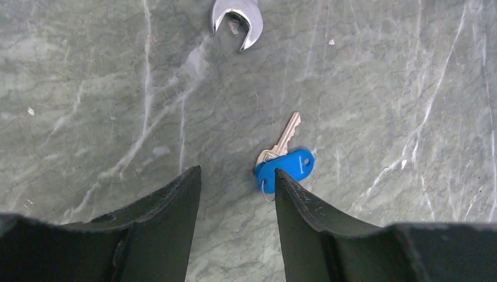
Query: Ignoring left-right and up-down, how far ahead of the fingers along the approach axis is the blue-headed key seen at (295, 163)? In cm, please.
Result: The blue-headed key seen at (295, 163): 2.0 cm.
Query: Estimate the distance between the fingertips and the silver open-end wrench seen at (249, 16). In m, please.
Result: approx 0.095 m
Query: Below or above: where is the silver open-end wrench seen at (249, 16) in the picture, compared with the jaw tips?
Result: The silver open-end wrench seen at (249, 16) appears above the jaw tips in the picture.
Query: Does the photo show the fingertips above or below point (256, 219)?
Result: In the photo, the fingertips are above point (256, 219).
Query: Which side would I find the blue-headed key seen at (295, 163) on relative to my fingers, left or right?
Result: Easy: right.
